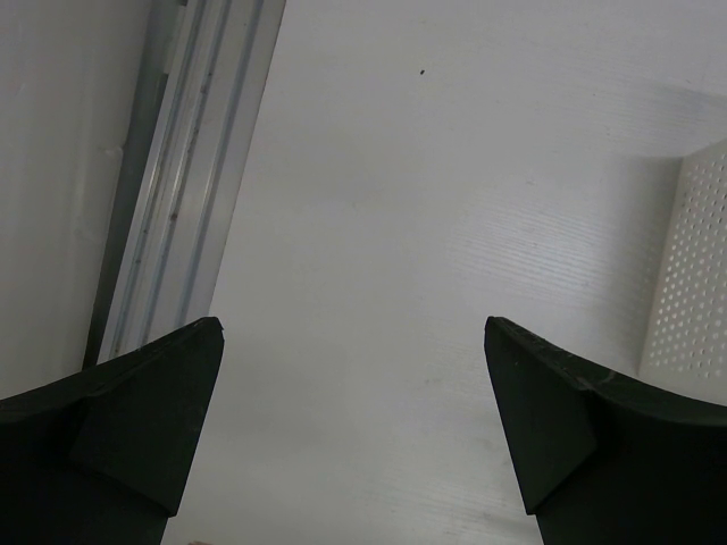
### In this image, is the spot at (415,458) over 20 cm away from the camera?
yep

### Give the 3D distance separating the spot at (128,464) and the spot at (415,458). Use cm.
32.0 cm

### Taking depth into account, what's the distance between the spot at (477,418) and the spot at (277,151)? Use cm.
29.0 cm

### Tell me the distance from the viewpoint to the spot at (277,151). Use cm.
39.3 cm

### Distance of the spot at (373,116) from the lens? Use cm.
39.1 cm

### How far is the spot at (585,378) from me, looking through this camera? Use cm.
9.0 cm

